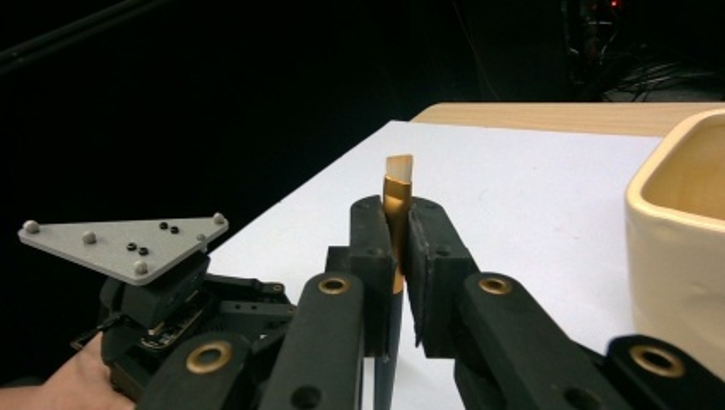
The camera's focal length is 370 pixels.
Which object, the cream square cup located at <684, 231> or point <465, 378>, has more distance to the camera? cream square cup located at <684, 231>
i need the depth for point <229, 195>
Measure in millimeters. 1218
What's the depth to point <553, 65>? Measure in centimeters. 143
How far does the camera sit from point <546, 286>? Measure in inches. 10
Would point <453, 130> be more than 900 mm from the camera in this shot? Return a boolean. false
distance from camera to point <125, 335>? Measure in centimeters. 19
